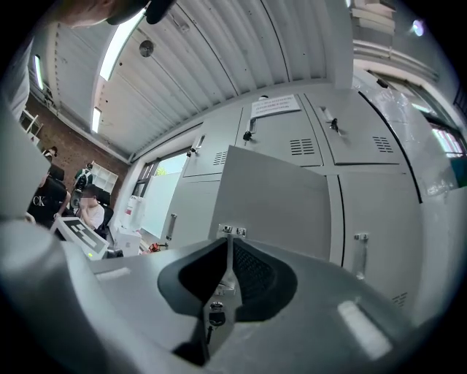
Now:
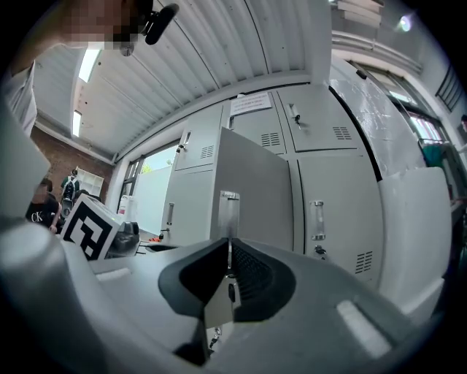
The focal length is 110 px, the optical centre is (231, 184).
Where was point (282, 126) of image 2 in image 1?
[316, 132]
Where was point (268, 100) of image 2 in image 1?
[296, 102]
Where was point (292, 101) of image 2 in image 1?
[323, 104]
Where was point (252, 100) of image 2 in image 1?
[277, 102]
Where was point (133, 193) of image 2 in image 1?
[144, 194]
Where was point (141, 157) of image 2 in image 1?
[157, 160]
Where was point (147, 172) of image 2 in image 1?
[162, 174]
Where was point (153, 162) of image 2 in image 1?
[168, 165]
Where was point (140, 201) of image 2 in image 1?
[148, 203]
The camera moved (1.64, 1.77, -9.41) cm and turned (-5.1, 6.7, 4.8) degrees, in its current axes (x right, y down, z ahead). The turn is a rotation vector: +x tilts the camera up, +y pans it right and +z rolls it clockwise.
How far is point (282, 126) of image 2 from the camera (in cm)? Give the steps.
In image 1: (316, 132)
Lens distortion: too large to triangulate
Estimated depth ≈ 38.8 cm
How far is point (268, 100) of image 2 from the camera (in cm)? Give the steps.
In image 1: (296, 102)
Lens distortion: too large to triangulate
Estimated depth ≈ 45.6 cm
